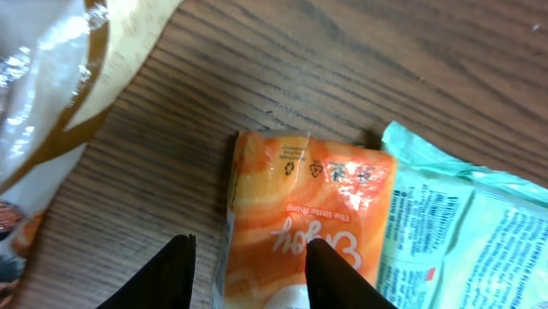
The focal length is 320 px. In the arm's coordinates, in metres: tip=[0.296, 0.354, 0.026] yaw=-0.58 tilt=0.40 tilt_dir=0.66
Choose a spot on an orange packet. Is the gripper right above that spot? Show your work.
Orange packet: at (311, 186)
Spot straight below the gripper: (249, 246)
Error right in the picture ~ 0.019 m
Error up in the picture ~ 0.018 m
Picture right, in the arm's axes = (cos(yaw), sin(yaw)) = (cos(-0.58), sin(-0.58)) = (0.836, -0.548)
Picture up, in the arm's axes = (-sin(yaw), cos(yaw)) = (0.548, 0.836)
Move = error right * picture right + error up * picture up = 0.019 * (0.836, -0.548) + 0.018 * (0.548, 0.836) = (0.026, 0.005) m
Goal = tip + move = (0.296, 0.354) + (0.026, 0.005) = (0.322, 0.359) m
Distance to move = sqrt(0.026**2 + 0.005**2) = 0.026 m
Lined up (within 0.02 m)? 0.026 >= 0.02, so no
